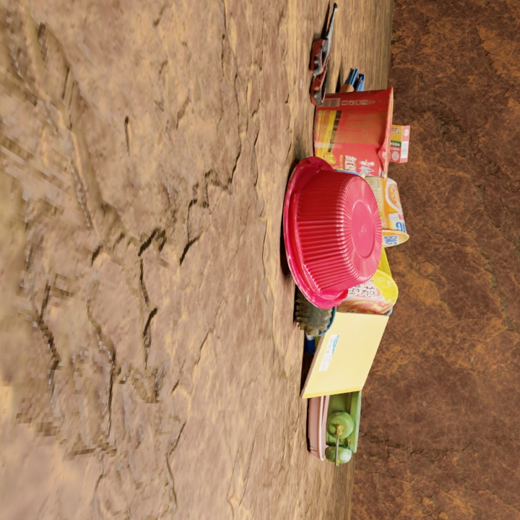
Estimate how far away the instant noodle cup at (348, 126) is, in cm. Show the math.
Opposite edges: (362, 91), (363, 176)
Real span ≈ 12.8 cm
Span in pixels = √((363 - 362)² + (176 - 91)²) = 85 px
Focal length ≈ 660 px
Distance = focal length · real span / span in pixels = 660 · 12.8 / 85 = 99.4 cm
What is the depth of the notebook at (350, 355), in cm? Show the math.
Opposite edges: (301, 396), (388, 316)
Real span ≈ 19.5 cm
Span in pixels = √((388 - 301)² + (396 - 316)²) = 118 px
Distance = focal length · real span / span in pixels = 660 · 19.5 / 118 = 109.1 cm
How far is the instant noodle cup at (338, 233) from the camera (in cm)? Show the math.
Opposite edges: (321, 158), (321, 309)
Real span ≈ 18.9 cm
Span in pixels = 309 - 158 = 151 px
Distance = focal length · real span / span in pixels = 660 · 18.9 / 151 = 82.6 cm
